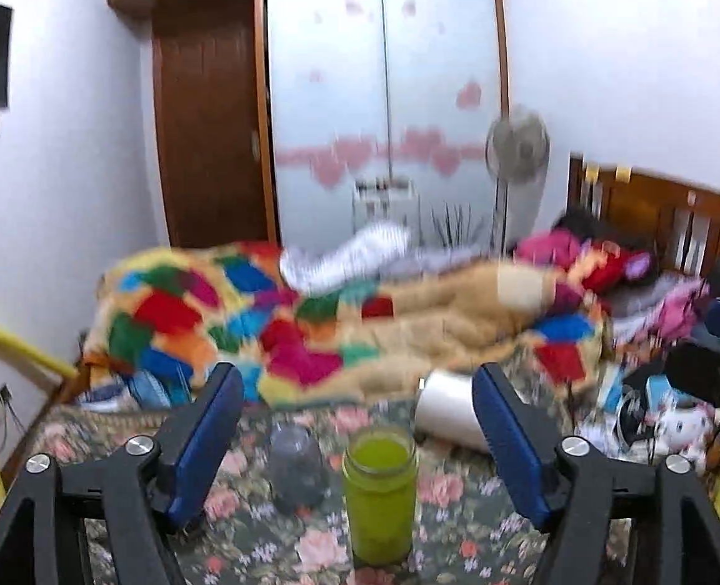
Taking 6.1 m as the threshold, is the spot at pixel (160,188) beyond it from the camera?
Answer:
no
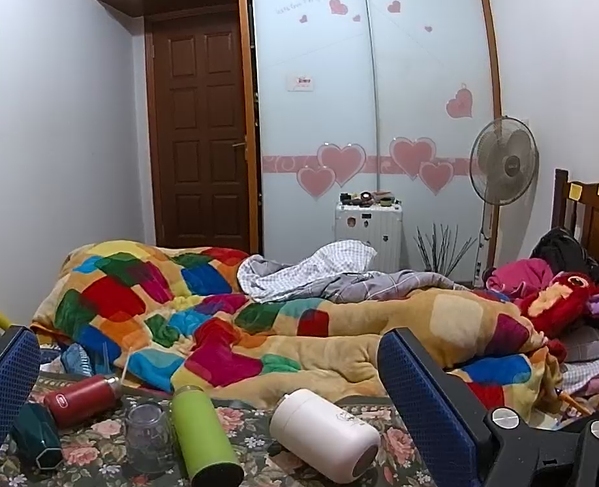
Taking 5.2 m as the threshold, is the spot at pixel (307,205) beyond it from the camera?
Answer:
no
